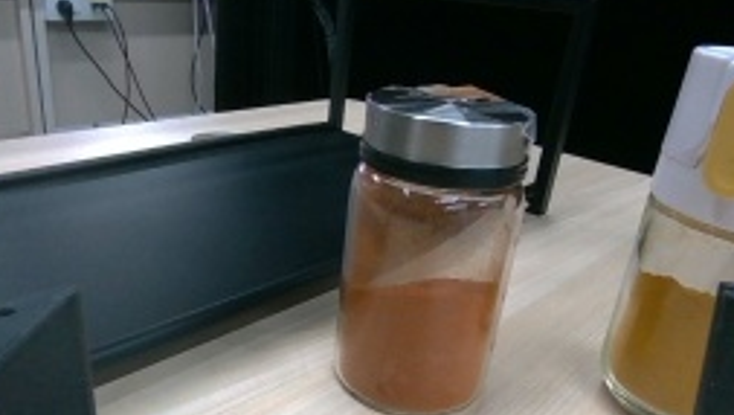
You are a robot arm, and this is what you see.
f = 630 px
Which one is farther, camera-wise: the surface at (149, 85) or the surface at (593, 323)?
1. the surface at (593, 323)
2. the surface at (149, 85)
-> 2.
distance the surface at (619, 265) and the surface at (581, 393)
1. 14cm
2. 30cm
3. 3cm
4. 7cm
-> 1.
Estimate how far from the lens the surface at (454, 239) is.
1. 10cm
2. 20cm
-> 2.
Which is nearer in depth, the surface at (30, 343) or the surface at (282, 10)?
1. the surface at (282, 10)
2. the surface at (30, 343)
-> 2.
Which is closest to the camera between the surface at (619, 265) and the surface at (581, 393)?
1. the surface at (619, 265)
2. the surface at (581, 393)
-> 2.
